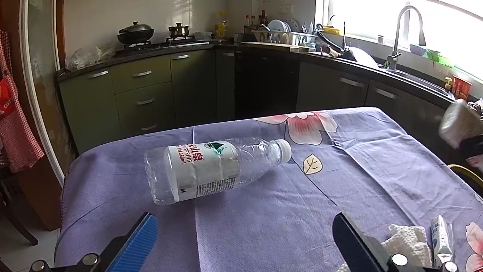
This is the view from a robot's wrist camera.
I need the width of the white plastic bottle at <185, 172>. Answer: 52 millimetres.
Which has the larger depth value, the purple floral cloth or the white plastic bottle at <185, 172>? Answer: The white plastic bottle.
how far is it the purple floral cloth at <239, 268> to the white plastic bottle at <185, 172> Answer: 101 millimetres.
